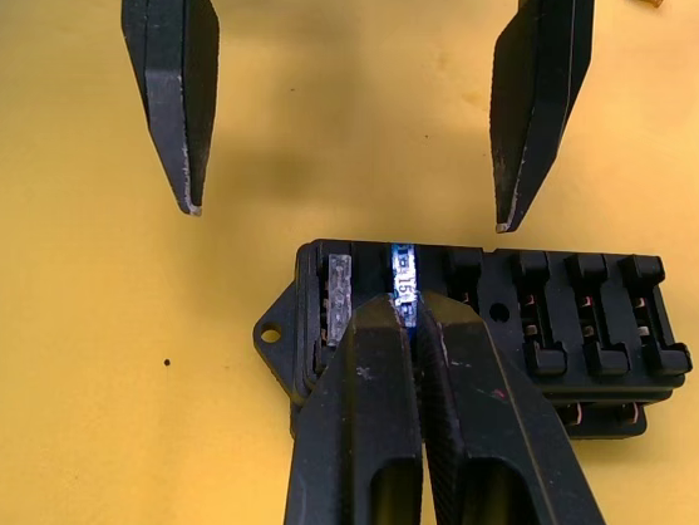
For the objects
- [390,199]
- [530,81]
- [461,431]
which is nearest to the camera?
[461,431]

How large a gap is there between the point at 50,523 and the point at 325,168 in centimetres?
11.8

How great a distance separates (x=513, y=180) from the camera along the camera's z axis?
0.119 meters

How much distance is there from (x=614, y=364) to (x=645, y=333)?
1.6 cm

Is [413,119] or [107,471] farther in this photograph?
[413,119]

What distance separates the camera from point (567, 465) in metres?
0.060

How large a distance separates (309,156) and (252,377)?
0.239ft

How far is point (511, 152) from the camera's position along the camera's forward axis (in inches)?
4.68

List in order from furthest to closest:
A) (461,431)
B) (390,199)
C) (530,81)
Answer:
1. (390,199)
2. (530,81)
3. (461,431)

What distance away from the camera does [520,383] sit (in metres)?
0.070

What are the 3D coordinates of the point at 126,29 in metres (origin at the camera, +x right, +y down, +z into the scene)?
(-0.048, -0.050, 0.106)

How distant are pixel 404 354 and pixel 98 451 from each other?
3.53 inches

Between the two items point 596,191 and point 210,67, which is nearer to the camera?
point 210,67

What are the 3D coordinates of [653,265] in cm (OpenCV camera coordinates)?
(7.8, 0.1, 12.5)

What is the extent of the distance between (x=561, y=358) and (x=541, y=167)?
0.045 m

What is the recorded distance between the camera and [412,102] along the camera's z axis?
178mm

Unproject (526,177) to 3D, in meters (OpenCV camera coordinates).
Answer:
(0.042, -0.020, 0.117)

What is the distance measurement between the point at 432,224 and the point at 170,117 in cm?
8.4

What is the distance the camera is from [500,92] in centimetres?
12.6

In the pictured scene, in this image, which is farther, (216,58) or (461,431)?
(216,58)

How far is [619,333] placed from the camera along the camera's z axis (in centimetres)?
12.0

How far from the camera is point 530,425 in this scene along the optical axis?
64mm

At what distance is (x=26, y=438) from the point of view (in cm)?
11.9
